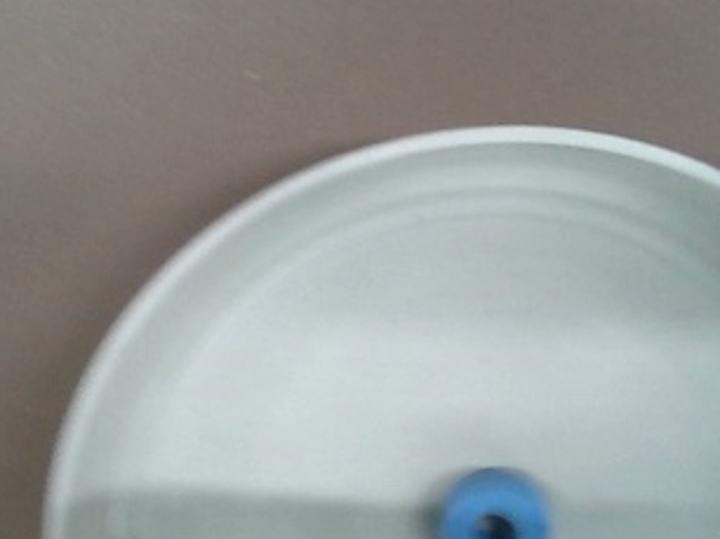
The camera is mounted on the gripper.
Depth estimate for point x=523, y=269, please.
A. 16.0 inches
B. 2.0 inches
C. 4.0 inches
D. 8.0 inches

D

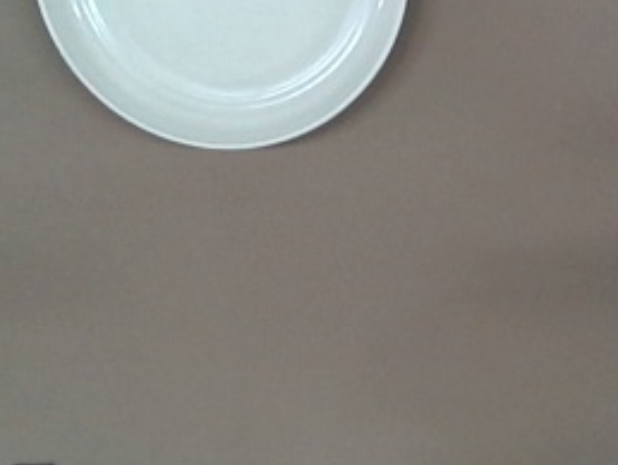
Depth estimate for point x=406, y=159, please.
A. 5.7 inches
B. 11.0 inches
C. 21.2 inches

C

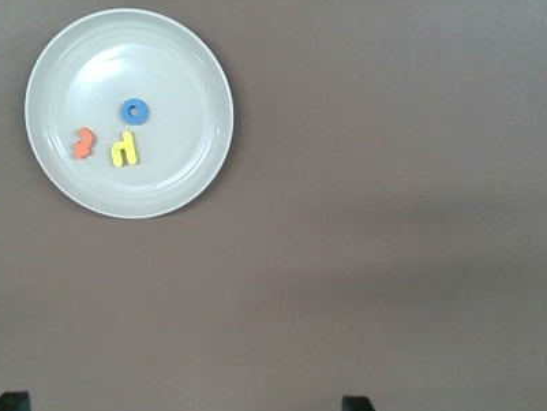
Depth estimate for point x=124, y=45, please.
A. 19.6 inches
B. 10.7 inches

A

